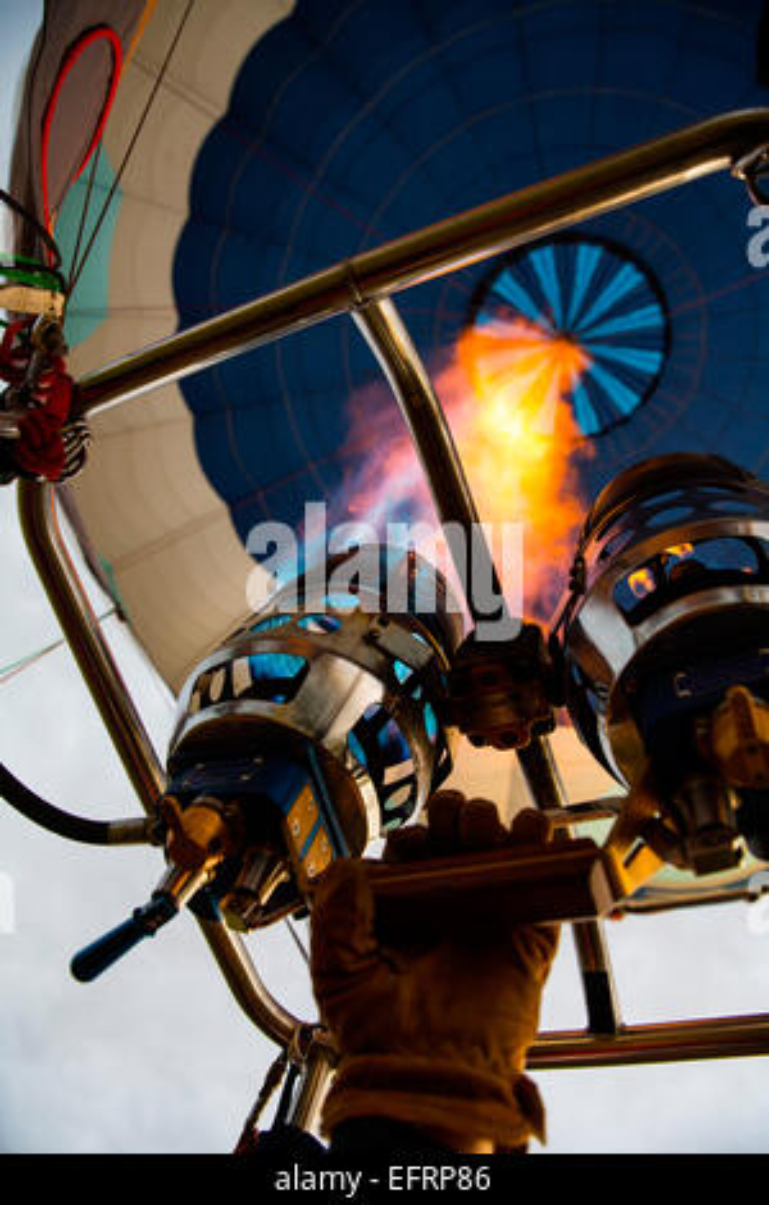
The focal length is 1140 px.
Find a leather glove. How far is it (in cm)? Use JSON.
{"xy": [434, 996], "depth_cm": 70.8}
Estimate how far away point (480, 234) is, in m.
1.15
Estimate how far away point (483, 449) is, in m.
1.98
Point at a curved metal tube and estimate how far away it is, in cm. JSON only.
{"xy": [132, 729], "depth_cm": 135.4}
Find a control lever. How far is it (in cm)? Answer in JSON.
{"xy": [175, 885], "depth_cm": 87.8}
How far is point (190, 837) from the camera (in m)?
0.89
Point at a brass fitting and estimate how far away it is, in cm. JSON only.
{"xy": [201, 831], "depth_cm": 89.4}
